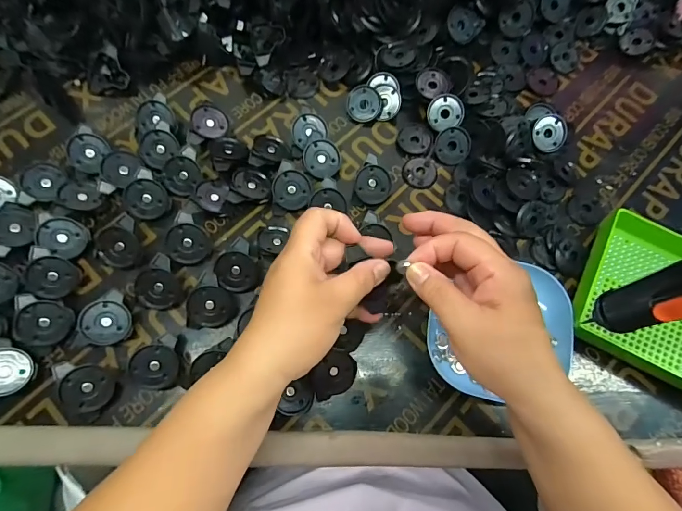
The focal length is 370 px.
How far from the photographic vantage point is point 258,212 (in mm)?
437

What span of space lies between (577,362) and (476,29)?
0.42 meters

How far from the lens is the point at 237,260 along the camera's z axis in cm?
39.1

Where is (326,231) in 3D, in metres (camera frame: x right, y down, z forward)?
(-0.010, -0.018, 0.292)

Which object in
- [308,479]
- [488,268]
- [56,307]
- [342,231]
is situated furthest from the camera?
[56,307]

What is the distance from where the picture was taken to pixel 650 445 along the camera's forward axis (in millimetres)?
334

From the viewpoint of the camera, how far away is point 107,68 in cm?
48.3

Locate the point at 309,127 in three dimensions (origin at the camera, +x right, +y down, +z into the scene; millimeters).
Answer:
(-36, -149, 443)

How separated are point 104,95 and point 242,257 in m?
0.30

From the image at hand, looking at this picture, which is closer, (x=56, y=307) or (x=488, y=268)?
(x=488, y=268)

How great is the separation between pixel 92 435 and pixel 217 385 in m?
0.21

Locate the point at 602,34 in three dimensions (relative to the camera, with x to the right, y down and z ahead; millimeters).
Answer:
(366, -307, 511)

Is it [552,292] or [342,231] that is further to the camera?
[552,292]

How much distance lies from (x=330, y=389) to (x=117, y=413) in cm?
20.7

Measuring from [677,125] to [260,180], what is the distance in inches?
21.08

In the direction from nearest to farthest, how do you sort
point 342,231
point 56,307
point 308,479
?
point 342,231 < point 308,479 < point 56,307

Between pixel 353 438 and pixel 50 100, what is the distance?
520 mm

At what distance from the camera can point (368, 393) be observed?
365 mm

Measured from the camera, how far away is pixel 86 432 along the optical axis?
355mm

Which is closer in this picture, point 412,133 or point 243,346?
point 243,346

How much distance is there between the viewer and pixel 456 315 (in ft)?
0.76

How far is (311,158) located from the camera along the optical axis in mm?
432

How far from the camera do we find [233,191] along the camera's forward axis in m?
0.41
